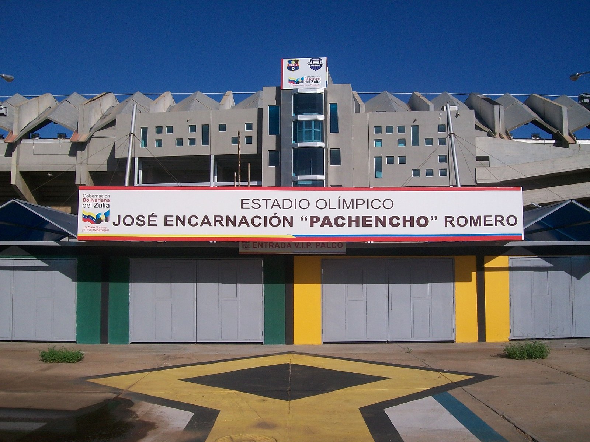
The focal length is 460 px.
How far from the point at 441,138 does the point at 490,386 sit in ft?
178

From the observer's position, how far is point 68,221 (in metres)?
15.1

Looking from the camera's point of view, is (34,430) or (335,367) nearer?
(34,430)

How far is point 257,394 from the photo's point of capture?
337 inches

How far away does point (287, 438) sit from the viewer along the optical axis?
260 inches

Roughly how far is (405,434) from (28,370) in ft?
27.5

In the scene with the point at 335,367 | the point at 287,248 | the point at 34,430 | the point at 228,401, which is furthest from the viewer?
the point at 287,248

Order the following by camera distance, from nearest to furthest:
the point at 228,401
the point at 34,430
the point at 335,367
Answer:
the point at 34,430 < the point at 228,401 < the point at 335,367

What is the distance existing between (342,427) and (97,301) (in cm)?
918

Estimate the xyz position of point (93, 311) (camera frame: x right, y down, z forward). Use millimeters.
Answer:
(-5855, 2646, 13453)

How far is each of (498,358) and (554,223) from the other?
17.8ft

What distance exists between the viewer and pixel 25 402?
8.11m

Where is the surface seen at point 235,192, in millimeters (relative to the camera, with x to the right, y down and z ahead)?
(-1573, -765, 12211)

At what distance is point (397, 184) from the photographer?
191 feet

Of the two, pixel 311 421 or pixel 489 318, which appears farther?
pixel 489 318

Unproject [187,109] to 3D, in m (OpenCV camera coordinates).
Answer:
(-14.50, -15.10, 62.56)

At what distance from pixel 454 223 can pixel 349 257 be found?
3060 millimetres

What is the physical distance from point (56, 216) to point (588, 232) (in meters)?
16.8

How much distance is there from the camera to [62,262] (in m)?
13.6

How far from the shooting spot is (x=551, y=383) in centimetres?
915

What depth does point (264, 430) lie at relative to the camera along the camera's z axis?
6.91 metres

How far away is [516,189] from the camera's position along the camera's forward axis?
12375mm

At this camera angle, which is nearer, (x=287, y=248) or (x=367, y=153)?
(x=287, y=248)
